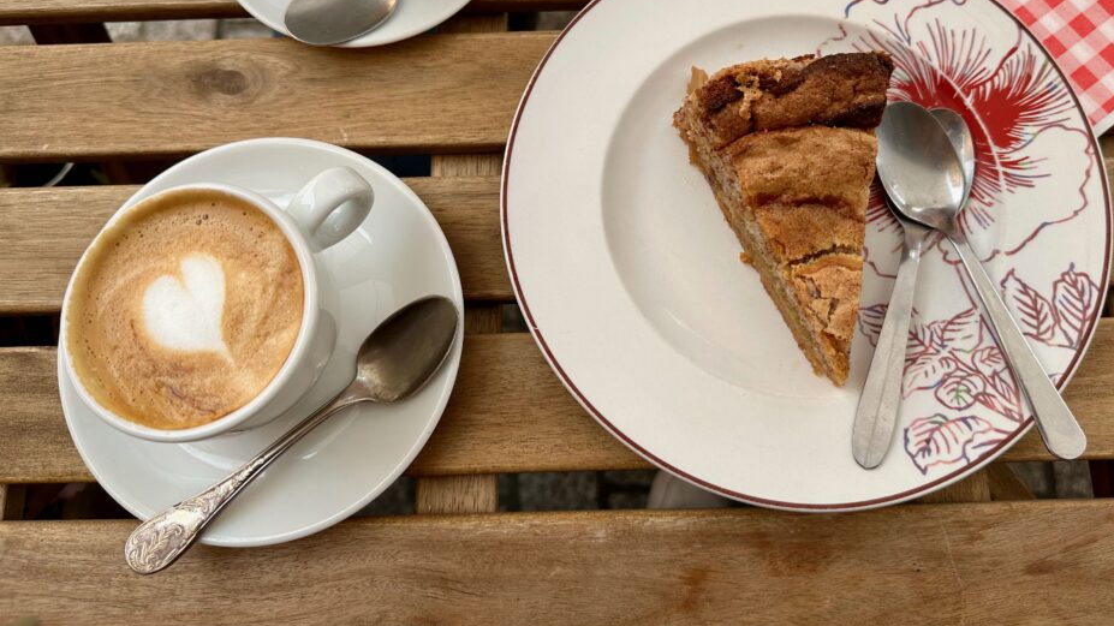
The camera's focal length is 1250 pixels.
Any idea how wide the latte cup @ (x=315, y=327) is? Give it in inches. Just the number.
3.1
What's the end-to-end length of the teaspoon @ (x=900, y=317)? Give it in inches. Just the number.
5.0
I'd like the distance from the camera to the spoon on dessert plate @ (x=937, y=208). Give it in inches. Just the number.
17.7
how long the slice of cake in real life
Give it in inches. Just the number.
4.8
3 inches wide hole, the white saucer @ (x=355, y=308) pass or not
No
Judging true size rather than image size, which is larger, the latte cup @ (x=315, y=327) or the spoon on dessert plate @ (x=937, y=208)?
spoon on dessert plate
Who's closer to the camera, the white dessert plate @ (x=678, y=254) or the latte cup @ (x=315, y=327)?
latte cup
